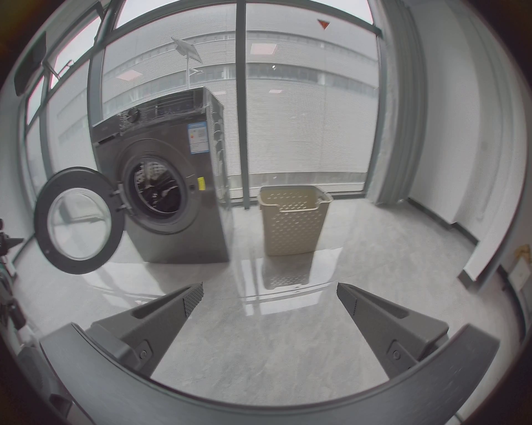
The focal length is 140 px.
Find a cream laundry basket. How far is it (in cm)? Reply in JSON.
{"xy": [294, 211], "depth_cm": 67.2}
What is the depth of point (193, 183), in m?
0.531
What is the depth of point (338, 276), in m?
0.682
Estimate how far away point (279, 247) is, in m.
0.790
